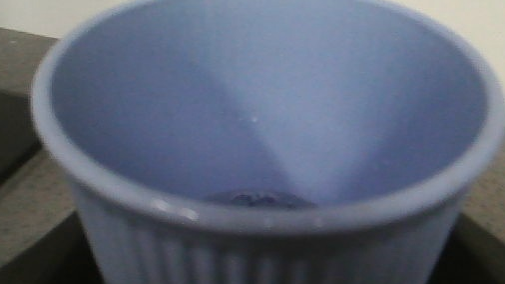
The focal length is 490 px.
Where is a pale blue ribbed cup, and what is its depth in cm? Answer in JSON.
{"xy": [270, 148], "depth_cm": 13.8}
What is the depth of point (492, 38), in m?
0.381
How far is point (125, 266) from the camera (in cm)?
6.9
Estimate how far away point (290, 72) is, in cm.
12.8
